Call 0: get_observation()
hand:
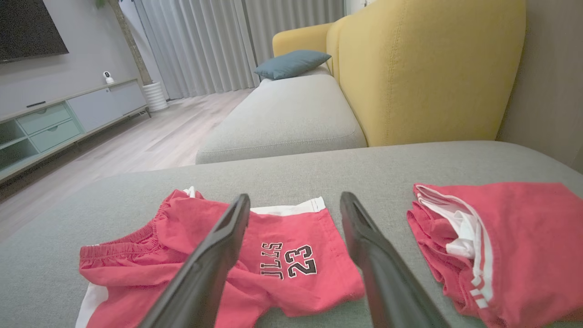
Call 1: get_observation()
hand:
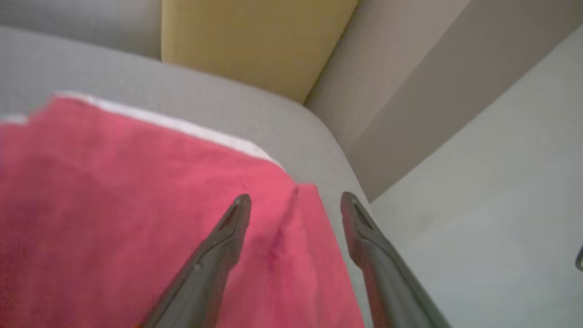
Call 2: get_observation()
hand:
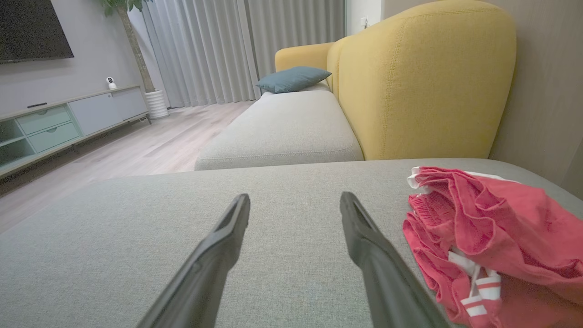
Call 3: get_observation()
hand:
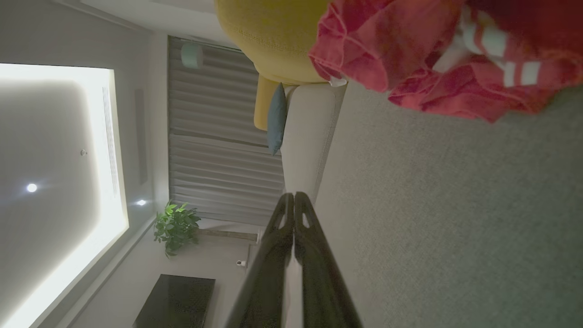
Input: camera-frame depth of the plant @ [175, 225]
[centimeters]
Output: About 349 centimetres
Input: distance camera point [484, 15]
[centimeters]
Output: About 10 centimetres
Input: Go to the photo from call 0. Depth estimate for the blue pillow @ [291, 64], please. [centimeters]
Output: About 162 centimetres
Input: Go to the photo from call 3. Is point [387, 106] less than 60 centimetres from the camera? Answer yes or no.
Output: Yes
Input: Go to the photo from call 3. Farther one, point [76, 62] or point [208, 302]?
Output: Point [208, 302]
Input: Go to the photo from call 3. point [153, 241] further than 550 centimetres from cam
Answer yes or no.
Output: No
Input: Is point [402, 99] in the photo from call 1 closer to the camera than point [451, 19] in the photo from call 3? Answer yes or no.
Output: No
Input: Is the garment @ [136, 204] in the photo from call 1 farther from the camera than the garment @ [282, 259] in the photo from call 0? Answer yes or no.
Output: No
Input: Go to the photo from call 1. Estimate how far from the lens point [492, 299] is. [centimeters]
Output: About 40 centimetres
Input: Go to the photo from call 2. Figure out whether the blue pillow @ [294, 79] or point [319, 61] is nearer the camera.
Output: The blue pillow @ [294, 79]
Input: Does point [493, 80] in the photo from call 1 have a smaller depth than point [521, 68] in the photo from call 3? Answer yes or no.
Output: No
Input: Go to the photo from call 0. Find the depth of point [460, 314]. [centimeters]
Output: About 19 centimetres
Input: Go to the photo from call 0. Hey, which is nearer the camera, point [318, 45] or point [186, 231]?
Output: Point [186, 231]
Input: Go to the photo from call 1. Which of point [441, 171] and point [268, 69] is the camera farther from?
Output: Point [441, 171]
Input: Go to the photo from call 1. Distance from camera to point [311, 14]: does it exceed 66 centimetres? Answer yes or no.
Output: No
